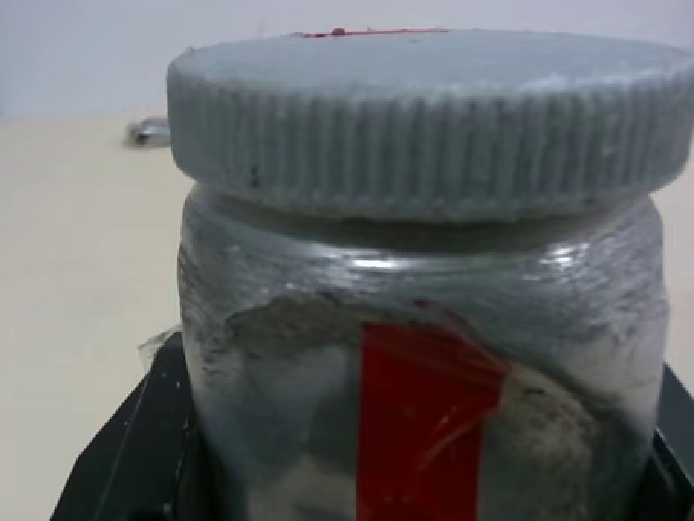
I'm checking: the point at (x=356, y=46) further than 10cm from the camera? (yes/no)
no
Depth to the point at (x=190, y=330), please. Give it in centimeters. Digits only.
6.2
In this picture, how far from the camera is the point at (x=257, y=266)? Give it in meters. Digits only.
0.056
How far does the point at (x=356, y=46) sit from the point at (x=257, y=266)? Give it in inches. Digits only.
1.2
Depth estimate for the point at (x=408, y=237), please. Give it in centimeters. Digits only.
5.5
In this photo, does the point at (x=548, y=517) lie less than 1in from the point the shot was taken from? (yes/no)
no
